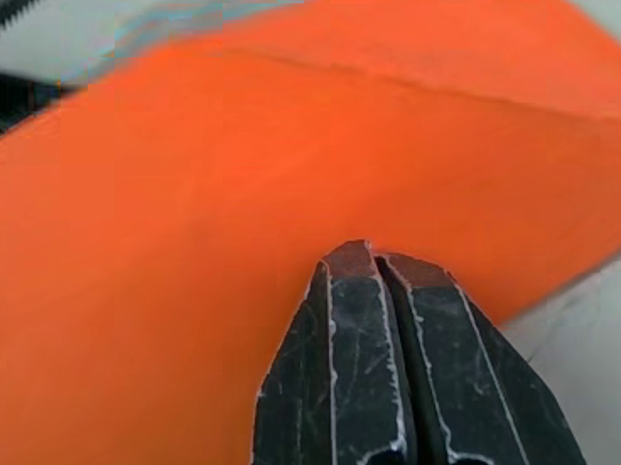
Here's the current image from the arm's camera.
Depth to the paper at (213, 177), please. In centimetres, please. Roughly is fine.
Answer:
11 cm
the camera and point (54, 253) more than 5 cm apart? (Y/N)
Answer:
Y
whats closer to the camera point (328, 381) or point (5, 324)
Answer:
Point (328, 381)
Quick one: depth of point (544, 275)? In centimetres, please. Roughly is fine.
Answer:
10 cm
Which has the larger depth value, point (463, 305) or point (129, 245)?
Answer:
Point (129, 245)
